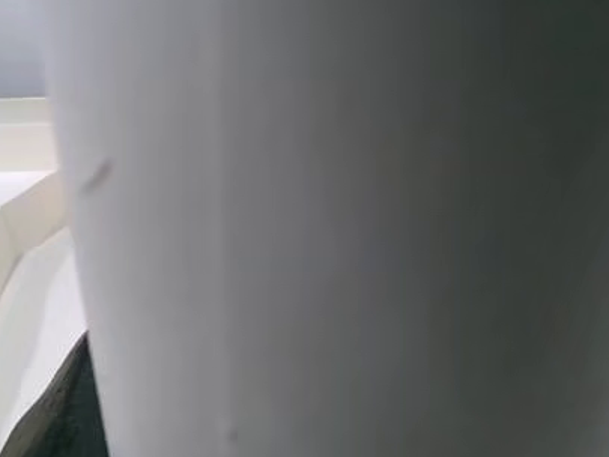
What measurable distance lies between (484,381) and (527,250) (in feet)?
0.040

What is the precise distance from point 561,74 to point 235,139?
0.024 m

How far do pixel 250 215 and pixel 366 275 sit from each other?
1.0 cm

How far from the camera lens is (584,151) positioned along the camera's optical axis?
0.048m

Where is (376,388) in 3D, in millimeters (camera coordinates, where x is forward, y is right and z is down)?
(53, 6, 14)

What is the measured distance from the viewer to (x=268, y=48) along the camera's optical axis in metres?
0.045

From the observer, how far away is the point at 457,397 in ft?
0.177

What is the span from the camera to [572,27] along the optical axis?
0.147 feet

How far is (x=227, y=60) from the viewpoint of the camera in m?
0.046

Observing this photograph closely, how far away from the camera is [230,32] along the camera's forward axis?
4.5 centimetres

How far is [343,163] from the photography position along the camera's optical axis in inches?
1.83

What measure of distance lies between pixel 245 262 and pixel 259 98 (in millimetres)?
13

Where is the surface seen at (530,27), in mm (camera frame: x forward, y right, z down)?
(44, 15, -14)

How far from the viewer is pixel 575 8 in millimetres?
44

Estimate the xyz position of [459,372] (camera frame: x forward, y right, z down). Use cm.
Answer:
(5.3, 1.3, 1.2)

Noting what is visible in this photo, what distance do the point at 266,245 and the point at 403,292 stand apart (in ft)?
0.038

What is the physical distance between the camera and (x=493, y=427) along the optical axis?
5.6 cm
